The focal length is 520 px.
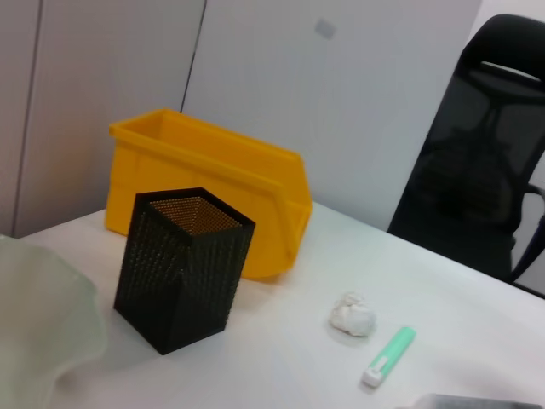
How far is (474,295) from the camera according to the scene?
0.692m

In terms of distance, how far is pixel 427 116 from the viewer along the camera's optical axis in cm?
79.5

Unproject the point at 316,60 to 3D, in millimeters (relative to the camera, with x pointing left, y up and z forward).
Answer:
(-79, 228, 816)

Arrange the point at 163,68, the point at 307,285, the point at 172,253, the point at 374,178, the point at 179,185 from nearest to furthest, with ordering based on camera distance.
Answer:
the point at 172,253
the point at 179,185
the point at 307,285
the point at 163,68
the point at 374,178

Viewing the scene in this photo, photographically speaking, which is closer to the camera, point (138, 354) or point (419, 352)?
point (138, 354)

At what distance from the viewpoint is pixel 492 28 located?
6.539 ft

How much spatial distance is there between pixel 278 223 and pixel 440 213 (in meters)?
1.713

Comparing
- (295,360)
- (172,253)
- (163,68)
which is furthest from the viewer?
(163,68)

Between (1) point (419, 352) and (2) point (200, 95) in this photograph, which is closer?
(1) point (419, 352)

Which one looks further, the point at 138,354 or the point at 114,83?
the point at 114,83

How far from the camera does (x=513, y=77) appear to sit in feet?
6.415

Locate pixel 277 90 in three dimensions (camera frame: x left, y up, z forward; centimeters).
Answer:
(-1.8, 18.9, 84.6)

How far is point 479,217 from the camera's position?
2.026 metres

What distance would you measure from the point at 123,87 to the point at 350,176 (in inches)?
15.32

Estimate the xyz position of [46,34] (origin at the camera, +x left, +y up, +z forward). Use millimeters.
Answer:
(206, 161, 491)

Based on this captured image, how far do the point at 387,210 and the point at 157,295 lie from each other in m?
0.540

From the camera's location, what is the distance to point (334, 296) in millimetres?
576

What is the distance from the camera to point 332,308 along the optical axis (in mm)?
553

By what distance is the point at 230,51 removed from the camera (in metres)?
0.844

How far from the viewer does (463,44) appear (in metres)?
0.753

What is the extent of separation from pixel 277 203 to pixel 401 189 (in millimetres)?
398

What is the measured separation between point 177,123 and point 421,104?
386 millimetres

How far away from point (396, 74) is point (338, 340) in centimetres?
45.8
